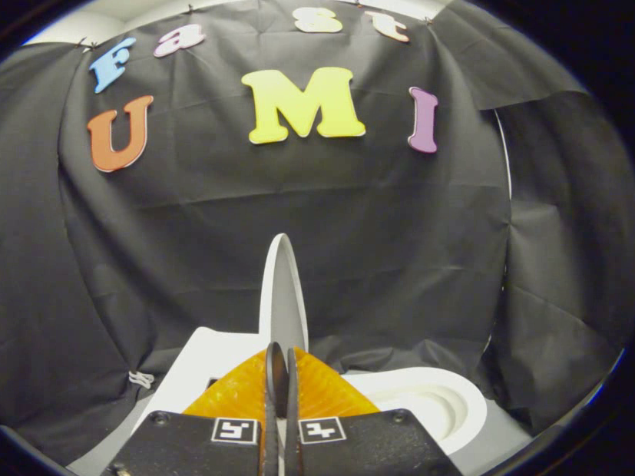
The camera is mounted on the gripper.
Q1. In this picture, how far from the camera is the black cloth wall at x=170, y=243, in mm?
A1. 824 mm

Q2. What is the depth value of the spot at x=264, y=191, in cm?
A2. 82.5 cm

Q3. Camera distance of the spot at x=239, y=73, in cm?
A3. 65.6 cm

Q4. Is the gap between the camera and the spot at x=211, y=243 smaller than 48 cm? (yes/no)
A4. no

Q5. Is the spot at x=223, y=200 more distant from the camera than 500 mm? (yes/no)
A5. yes

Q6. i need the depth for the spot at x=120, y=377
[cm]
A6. 80.8 cm

